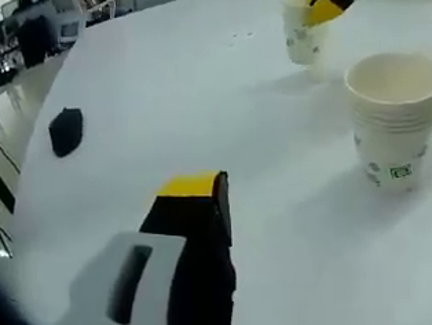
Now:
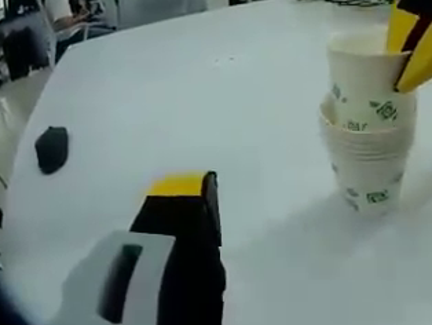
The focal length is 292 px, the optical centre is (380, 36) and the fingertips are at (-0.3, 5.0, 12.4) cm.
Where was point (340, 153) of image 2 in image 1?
[363, 125]
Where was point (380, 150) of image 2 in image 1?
[404, 122]
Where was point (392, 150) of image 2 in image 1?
[417, 123]
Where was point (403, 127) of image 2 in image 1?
[428, 99]
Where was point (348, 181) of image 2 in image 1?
[371, 155]
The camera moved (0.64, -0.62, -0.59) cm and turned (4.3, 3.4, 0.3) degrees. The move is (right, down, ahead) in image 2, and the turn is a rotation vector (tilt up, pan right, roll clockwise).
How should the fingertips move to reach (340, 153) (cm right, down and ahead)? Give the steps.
Same point in image 1: (363, 125)
Lens distortion: small
Corrected for the turn = (363, 125) rotated by (-4.3, -3.4, -0.3) degrees = (345, 150)
Shift in x = 345 - 340 = 5 px, too small to triangulate
Depth by eye ≈ 19.5 cm
Right of the camera ≈ -2.8 cm
Down from the camera ≈ 8.4 cm
From the fingertips = (right, down, depth) - fingertips = (-2.8, 8.4, 19.5) - (-0.3, 5.0, 12.4) = (-2.5, 3.4, 7.1) cm
Would closing now pinch that exact spot? no
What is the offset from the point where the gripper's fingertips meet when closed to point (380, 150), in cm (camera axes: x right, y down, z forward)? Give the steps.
Same point in image 1: (404, 122)
Lens distortion: small
Corrected for the turn = (404, 122) rotated by (-4.3, -3.4, -0.3) degrees = (388, 146)
Shift in x = 388 - 380 = 8 px, too small to triangulate
Depth by eye ≈ 18.9 cm
Right of the camera ≈ 0.0 cm
Down from the camera ≈ 7.8 cm
From the fingertips = (right, down, depth) - fingertips = (0.0, 7.8, 18.9) - (-0.3, 5.0, 12.4) = (0.3, 2.8, 6.5) cm
Would closing now pinch that exact spot? no
